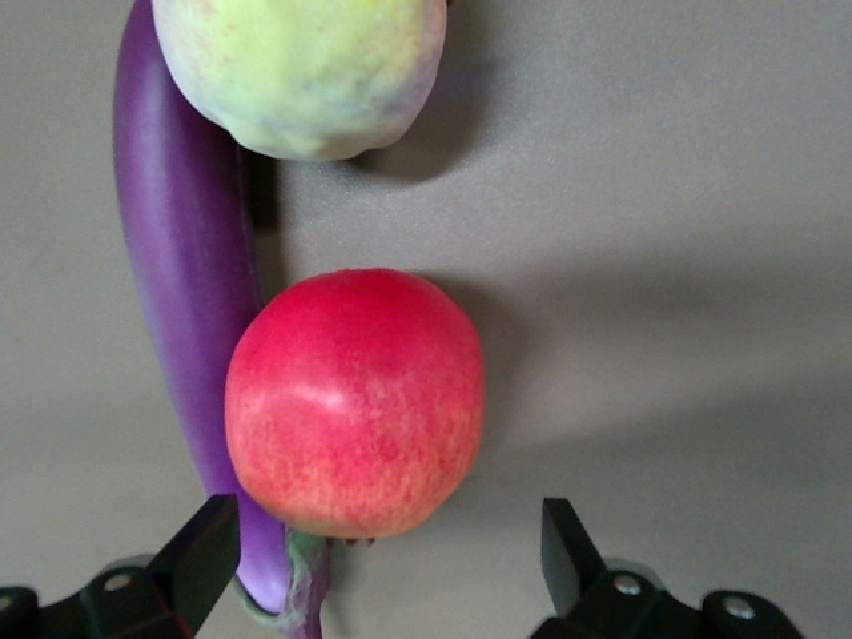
Question: Which horizontal direction in the image must a gripper holding the apple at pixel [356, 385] go to deliver it to the eggplant, right or left?
Answer: left

Question: If x-coordinates increased from the right edge toward the left edge, would the eggplant have a higher x-coordinate than the apple?
Answer: yes

Question: If you convert top-origin pixel y to y-up coordinates using y' = height - y, which has the smaller y', the eggplant or the apple?
Answer: the apple

